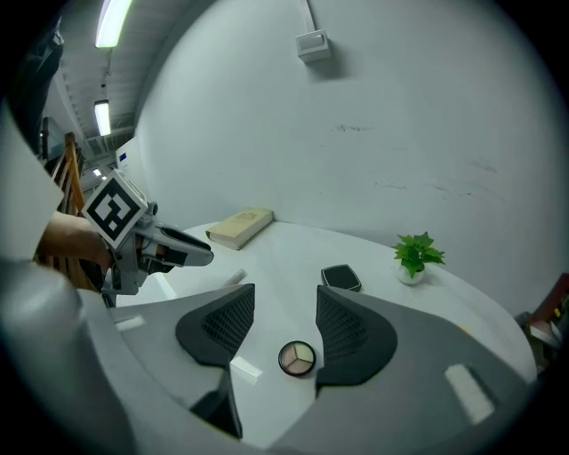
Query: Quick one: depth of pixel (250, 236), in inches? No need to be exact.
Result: 17
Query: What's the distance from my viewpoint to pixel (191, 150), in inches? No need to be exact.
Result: 26
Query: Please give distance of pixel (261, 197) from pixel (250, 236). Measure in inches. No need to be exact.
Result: 7
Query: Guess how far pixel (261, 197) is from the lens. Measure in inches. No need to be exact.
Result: 21
